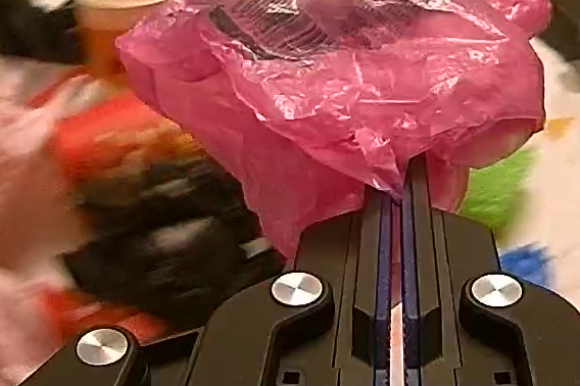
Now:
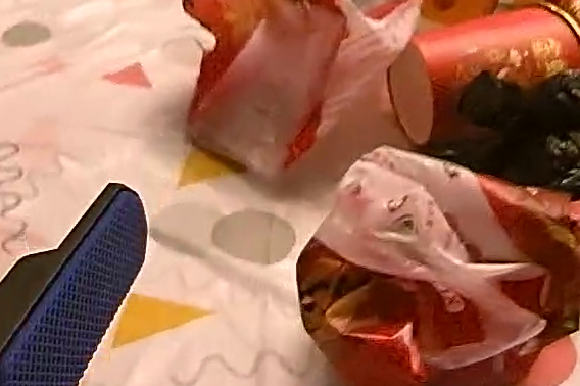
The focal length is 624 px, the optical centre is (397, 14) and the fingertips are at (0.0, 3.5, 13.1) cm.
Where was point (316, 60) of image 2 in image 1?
out of view
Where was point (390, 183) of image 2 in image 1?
out of view
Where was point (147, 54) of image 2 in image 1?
out of view
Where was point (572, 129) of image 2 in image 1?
[157, 227]
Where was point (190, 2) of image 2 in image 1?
out of view
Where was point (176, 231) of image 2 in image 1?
out of view
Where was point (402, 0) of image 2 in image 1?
[67, 79]
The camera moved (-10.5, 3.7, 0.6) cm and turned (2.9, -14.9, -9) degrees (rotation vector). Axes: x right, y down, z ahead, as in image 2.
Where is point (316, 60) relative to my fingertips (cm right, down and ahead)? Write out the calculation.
Same point in image 1: out of view, so can't triangulate
Depth by eye ≈ 25.4 cm
Right of the camera = (x - centre x) × depth / focal length = (316 - 397) × 25.4 / 624 = -3.3 cm
Down from the camera = (y - centre y) × depth / focal length = (60 - 14) × 25.4 / 624 = 1.9 cm
Offset = (right, down, depth) - fingertips = (-3.3, 1.9, 25.4) - (0.0, 3.5, 13.1) = (-3.3, -1.6, 12.3) cm
Would closing now pinch that exact spot? no
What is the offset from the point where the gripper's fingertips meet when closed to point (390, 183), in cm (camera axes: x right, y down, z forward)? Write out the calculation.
Same point in image 1: out of view, so can't triangulate
Depth by eye ≈ 17.5 cm
Right of the camera ≈ -0.2 cm
Down from the camera ≈ 4.9 cm
Offset = (right, down, depth) - fingertips = (-0.2, 4.9, 17.5) - (0.0, 3.5, 13.1) = (-0.2, 1.4, 4.4) cm
Would closing now pinch that exact spot? no
